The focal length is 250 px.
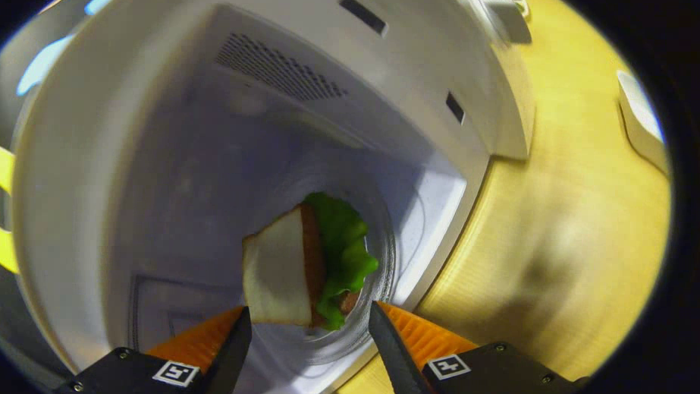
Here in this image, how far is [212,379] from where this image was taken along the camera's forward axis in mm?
56

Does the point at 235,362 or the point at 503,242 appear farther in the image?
the point at 503,242

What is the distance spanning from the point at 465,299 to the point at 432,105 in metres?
0.178

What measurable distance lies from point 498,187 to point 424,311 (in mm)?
146

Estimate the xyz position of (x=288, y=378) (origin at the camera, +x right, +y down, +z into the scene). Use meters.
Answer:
(-0.053, 0.219, 0.182)

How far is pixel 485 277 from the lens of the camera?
0.176 m

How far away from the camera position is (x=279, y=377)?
18.0 cm

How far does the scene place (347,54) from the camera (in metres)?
0.072

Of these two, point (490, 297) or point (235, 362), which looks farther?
point (490, 297)

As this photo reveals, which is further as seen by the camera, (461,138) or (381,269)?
(381,269)

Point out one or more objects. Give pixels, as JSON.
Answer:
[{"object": "microwave", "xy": [120, 158]}]

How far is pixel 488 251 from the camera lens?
0.598ft

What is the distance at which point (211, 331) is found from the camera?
96 mm

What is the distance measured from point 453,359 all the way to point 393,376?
3.9 centimetres

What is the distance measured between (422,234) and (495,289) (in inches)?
3.63

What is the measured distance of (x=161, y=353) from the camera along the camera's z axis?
0.061 metres

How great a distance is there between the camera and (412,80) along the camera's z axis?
3.78 inches

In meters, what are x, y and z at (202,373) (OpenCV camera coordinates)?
(-0.055, 0.081, 0.058)
